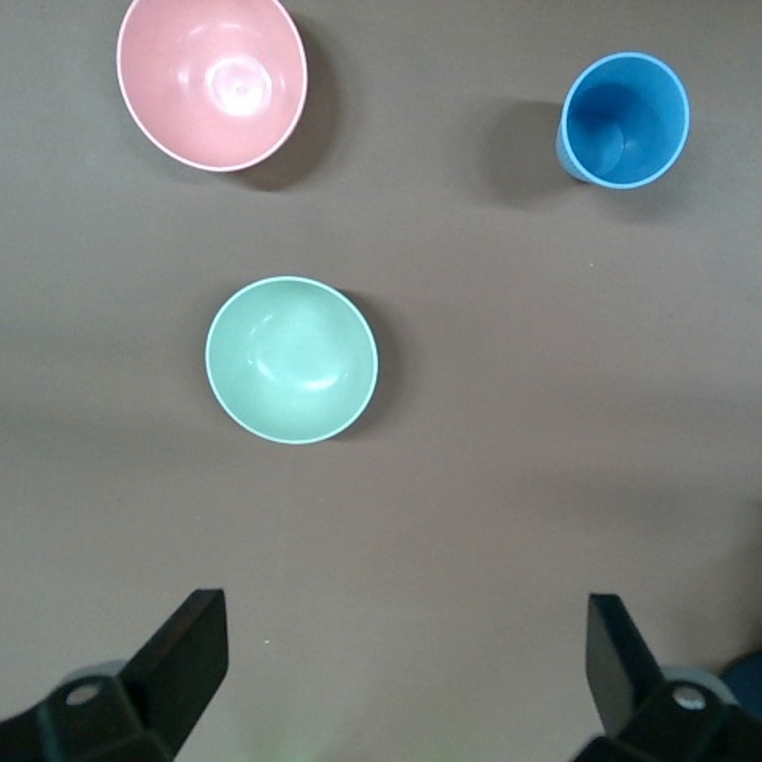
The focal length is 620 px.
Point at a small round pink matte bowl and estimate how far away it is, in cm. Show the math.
Pixel: (211, 70)
Edges: (121, 85), (305, 85)
Apparent size = 305 − 121 = 184 px
Physical size ≈ 13.1 cm
Depth = focal length × physical size ÷ apparent size = 620 × 13.1 ÷ 184 = 44.1 cm
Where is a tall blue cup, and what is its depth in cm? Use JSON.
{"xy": [624, 127], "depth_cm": 48.7}
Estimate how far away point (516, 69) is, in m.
0.487
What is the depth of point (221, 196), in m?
0.508
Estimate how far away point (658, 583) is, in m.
0.596
